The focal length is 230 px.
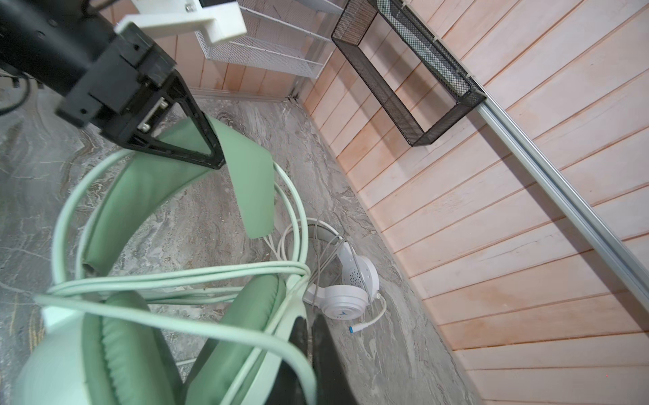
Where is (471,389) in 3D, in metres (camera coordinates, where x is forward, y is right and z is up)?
(0.568, 0.409, -0.449)

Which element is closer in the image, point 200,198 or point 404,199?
point 200,198

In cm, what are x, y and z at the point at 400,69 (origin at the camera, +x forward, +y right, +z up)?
(59.6, 24.2, 31.7)

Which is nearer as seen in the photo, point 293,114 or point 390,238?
point 390,238

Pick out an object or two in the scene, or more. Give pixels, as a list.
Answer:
- green cable [168, 321]

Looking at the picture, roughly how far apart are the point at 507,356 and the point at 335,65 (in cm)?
86.6

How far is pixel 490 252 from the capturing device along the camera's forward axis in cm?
52.6

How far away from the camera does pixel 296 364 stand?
0.211 ft

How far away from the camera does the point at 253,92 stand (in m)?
0.780

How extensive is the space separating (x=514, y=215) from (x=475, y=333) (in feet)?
0.998

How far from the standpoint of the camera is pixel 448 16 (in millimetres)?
502

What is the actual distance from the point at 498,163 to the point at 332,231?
0.387 m

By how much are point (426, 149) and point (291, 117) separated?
421mm

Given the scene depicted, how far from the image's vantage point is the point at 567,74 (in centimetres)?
40.1

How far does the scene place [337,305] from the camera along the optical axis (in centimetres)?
41.0

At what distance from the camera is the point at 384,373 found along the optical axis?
472mm

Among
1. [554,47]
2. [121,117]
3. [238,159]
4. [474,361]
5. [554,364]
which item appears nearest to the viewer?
[121,117]

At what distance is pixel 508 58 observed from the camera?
1.473 ft
